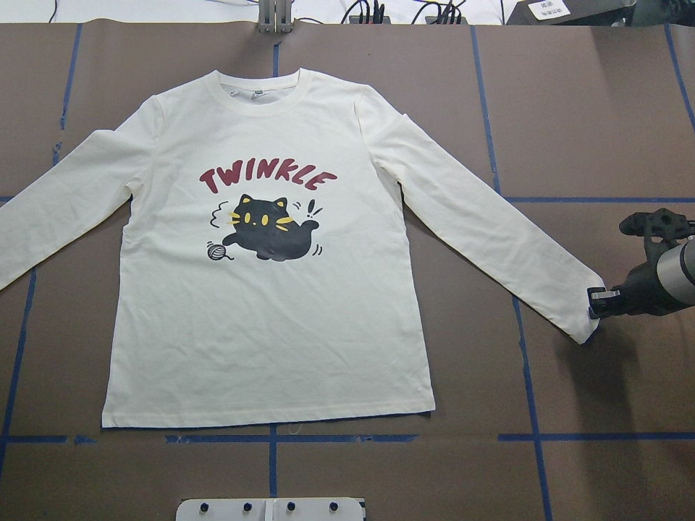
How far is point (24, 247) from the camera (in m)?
0.860
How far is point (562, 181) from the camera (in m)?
0.924
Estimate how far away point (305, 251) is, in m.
0.859
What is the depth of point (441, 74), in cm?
100.3
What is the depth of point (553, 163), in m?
0.936
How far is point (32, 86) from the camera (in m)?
0.982
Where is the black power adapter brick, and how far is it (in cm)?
(599, 12), 112.3 cm
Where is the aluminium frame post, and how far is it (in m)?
(275, 17), 0.990 m
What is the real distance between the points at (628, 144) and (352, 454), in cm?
76.5
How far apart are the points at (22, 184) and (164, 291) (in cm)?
33.6
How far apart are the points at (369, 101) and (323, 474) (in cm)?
66.9
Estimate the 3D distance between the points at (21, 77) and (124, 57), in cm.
20.0
